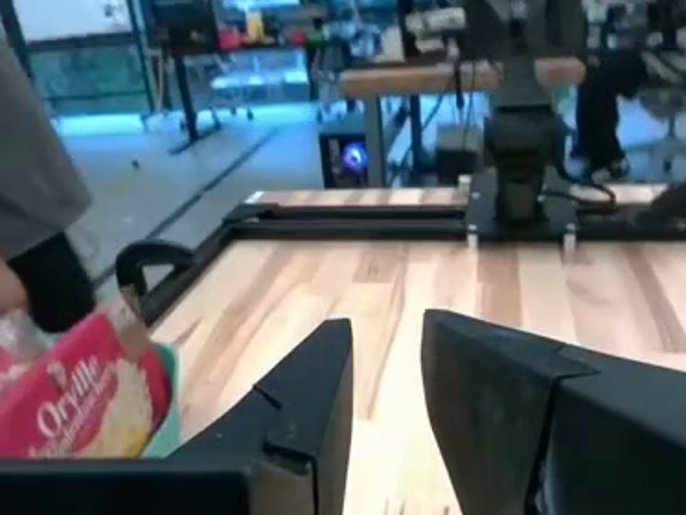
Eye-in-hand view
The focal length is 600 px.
Query: Which is the closer of the two, the spot at column 655, row 274 or the spot at column 348, row 160?
Result: Looks like the spot at column 655, row 274.
Query: Which is the closer of the two, the spot at column 591, row 385 or the spot at column 238, row 122?
Result: Looks like the spot at column 591, row 385.
Query: Which is the closer of the two, the spot at column 403, row 468 or the spot at column 558, row 409?
Result: Looks like the spot at column 558, row 409.
Query: How far back from the lens is the spot at column 670, row 225? Answer in mm.
Result: The spot at column 670, row 225 sits about 679 millimetres away.
Query: Give the 3D distance separating the spot at column 558, row 409 and the spot at column 670, row 225. Answer in mm.
Result: Approximately 708 millimetres.
